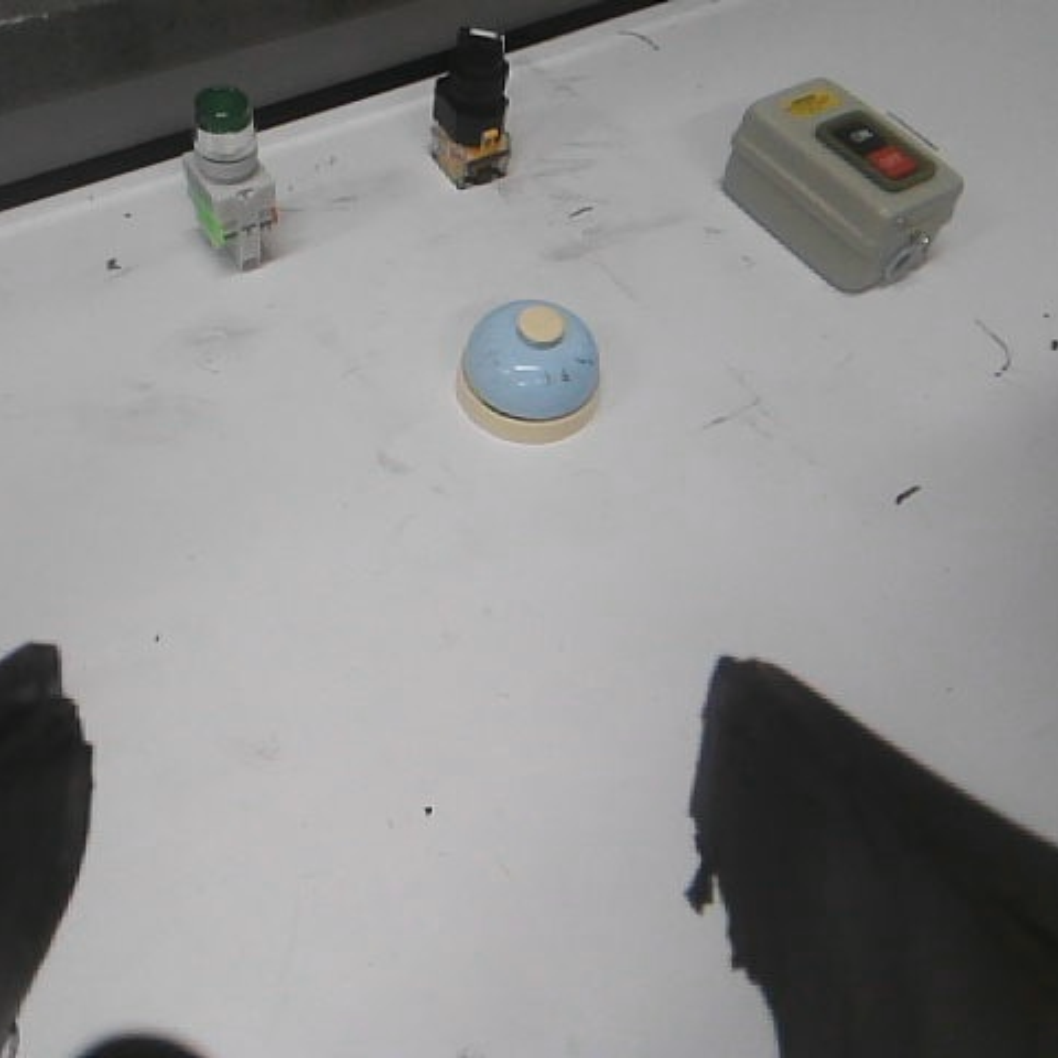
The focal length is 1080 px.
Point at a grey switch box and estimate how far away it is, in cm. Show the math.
Position in the image: (827, 170)
Opposite edges: (741, 123), (929, 246)
Span in pixels = √((929 - 741)² + (246 - 123)²) = 225 px
Real span ≈ 10.6 cm
Depth = focal length · real span / span in pixels = 1080 · 10.6 / 225 = 50.9 cm
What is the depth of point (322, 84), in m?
0.590
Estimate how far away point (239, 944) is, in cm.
34.0
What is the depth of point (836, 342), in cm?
50.7
